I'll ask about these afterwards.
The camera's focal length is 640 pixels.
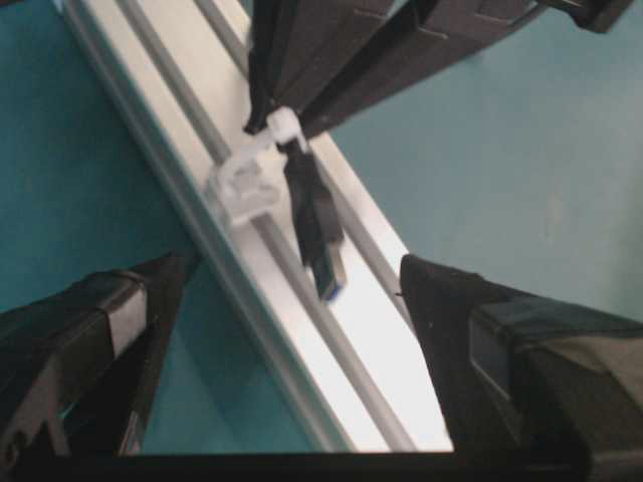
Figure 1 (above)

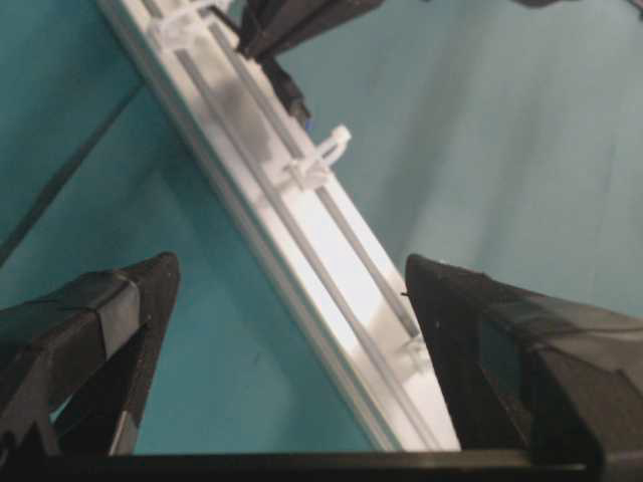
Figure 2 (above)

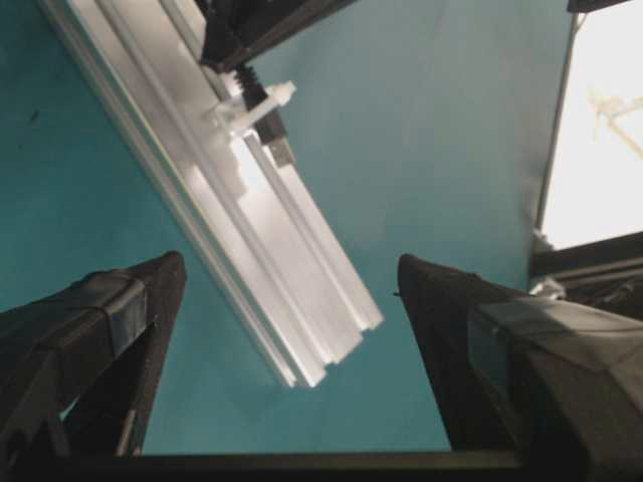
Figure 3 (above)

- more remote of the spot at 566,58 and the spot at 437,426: spot at 566,58
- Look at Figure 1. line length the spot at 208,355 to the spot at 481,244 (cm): 13
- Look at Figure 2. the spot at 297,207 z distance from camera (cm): 36
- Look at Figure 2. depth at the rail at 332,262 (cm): 36
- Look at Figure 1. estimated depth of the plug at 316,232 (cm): 17
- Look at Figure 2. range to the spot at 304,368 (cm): 35
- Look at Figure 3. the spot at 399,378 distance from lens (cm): 38
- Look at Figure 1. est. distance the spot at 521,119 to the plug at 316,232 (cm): 19
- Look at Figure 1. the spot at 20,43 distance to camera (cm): 26
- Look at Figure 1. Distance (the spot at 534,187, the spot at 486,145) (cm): 3
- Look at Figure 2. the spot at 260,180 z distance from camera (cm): 36
